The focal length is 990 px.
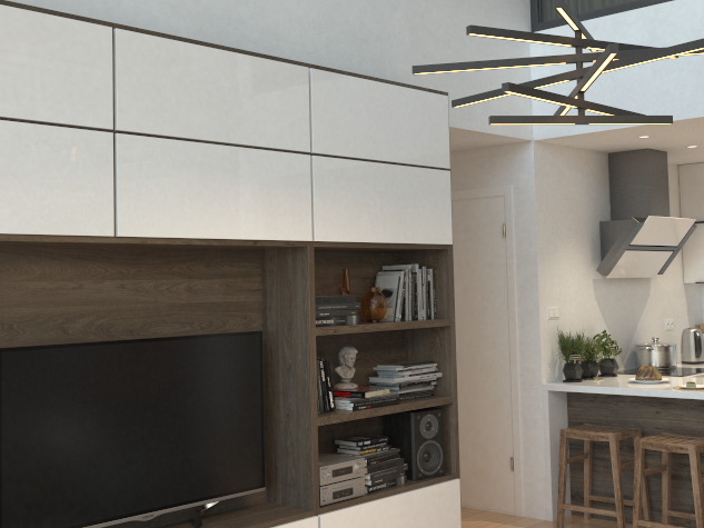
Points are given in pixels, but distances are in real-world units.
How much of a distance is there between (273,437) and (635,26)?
3.26 meters

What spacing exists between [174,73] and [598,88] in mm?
3063

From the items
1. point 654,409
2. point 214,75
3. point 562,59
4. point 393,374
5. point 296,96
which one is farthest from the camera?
point 654,409

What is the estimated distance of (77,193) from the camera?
352 cm

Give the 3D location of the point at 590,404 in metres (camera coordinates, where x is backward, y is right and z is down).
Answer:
(-6.25, 1.51, 0.89)

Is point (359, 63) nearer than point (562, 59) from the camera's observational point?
No

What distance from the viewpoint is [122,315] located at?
403 cm

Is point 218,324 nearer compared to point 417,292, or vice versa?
point 218,324

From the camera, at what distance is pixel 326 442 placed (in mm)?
4827

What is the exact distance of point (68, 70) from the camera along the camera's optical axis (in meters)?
3.51

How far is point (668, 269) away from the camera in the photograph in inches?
298

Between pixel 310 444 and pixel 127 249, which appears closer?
pixel 127 249

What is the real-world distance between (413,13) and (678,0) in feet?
5.10

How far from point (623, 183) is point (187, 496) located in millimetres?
4105

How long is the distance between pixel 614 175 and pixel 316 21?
9.64 feet

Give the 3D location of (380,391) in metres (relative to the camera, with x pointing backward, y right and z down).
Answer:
(-4.73, 0.14, 0.61)

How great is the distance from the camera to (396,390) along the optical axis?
4881 millimetres

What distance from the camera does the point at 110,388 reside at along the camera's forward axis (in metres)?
3.82

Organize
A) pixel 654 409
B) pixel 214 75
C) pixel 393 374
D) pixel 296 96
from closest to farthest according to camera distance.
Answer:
pixel 214 75, pixel 296 96, pixel 393 374, pixel 654 409

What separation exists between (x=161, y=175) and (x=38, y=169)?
51 centimetres

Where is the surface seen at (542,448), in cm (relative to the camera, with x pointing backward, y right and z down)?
(-624, 120, 116)

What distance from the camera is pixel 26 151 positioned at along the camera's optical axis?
3384 millimetres

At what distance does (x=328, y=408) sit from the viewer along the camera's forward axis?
14.9ft
